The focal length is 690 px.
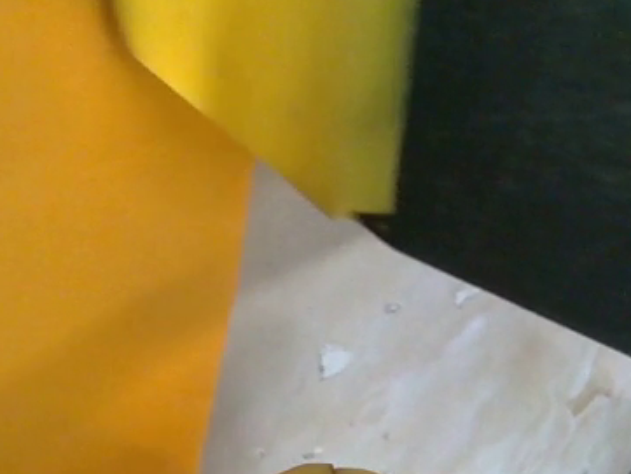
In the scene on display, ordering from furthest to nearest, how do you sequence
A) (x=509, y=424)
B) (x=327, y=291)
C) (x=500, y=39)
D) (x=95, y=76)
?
1. (x=509, y=424)
2. (x=327, y=291)
3. (x=95, y=76)
4. (x=500, y=39)

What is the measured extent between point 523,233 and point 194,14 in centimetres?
3.5

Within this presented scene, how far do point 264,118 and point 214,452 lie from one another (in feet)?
0.205

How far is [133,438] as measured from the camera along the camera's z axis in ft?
0.302

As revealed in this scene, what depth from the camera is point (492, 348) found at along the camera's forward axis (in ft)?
0.518

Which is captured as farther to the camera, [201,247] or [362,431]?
[362,431]

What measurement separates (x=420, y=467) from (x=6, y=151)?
11.3cm

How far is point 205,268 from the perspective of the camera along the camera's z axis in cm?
9.3

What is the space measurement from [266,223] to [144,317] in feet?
0.073

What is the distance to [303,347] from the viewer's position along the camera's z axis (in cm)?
11.2

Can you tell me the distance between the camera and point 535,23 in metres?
0.048

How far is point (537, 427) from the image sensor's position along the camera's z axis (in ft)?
0.625

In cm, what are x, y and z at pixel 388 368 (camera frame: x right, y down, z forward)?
(1.4, 2.5, 13.0)

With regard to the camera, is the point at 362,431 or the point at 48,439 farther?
the point at 362,431

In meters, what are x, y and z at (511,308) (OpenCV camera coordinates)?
(0.046, 0.017, 0.159)

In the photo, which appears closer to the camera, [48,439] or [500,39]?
[500,39]

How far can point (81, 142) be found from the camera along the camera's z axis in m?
0.076

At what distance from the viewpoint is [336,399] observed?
0.122 meters

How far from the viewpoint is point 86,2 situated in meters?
0.072

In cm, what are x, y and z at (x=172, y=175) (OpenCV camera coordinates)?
(-1.8, -0.8, 8.5)

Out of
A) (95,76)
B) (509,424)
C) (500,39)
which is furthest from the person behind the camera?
(509,424)

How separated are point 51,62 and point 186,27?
1.7 centimetres

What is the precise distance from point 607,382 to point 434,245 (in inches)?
7.62
